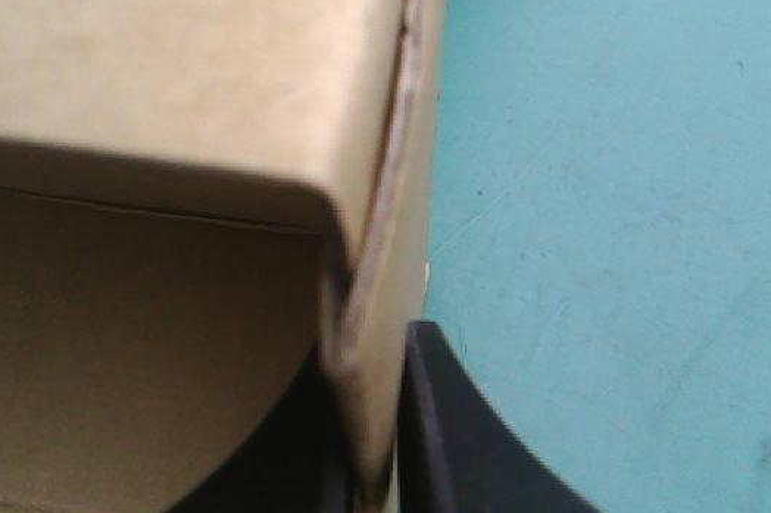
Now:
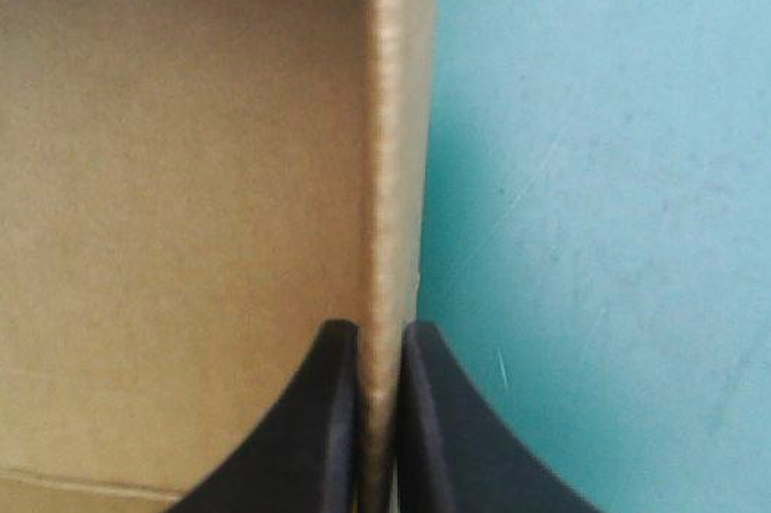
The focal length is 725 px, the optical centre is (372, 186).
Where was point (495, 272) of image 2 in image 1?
[468, 260]
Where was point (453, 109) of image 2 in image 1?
[450, 122]
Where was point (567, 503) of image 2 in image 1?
on the gripper
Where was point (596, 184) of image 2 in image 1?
[567, 199]
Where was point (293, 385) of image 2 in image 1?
on the gripper
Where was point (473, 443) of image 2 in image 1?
on the gripper
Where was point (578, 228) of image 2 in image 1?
[548, 233]
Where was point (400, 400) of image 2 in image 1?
on the gripper
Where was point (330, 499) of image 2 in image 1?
on the gripper
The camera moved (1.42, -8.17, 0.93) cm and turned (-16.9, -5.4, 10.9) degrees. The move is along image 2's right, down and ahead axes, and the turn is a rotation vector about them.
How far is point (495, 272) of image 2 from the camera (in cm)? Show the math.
In image 1: (468, 260)
Lens distortion: small
Corrected for the turn = (468, 260) rotated by (16.9, 5.4, -10.9) degrees = (533, 17)
Shift in y = 17 - 272 = -255 px
Pixels from centre = 17 - 186 = -169 px
Depth = (focal length × move down - pixels from centre × move ahead) / shift = (725 × (-8.17) - (-169) × 0.93) / (-255) = (-5923.25 - (-157.17)) / (-255) = -5766.08 / (-255) = 22.6 cm
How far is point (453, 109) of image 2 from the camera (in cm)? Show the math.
In image 1: (450, 122)
Lens distortion: small
Corrected for the turn = (450, 122) rotated by (16.9, 5.4, -10.9) degrees = (492, -130)
Shift in y = -130 - 109 = -239 px
Pixels from centre = -130 - 186 = -316 px
Depth = (focal length × move down - pixels from centre × move ahead) / shift = (725 × (-8.17) - (-316) × 0.93) / (-239) = (-5923.25 - (-293.88)) / (-239) = -5629.37 / (-239) = 23.6 cm
